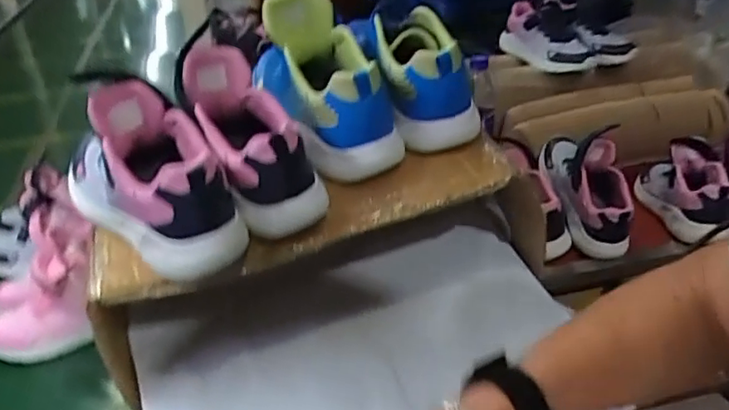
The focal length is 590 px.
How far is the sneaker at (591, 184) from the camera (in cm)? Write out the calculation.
Edges: (590, 133), (612, 259)
Real size across the view ≈ 19.1 cm
Size in pixels = √((612 - 590)² + (259 - 133)²) = 128 px
Distance from the camera = focal length · real size / size in pixels = 590 · 19.1 / 128 = 88.0 cm
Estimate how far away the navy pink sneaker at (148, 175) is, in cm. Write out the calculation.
Edges: (72, 78), (242, 220)
Real size across the view ≈ 18.1 cm
Size in pixels = √((242 - 72)² + (220 - 78)²) = 222 px
Distance from the camera = focal length · real size / size in pixels = 590 · 18.1 / 222 = 48.1 cm
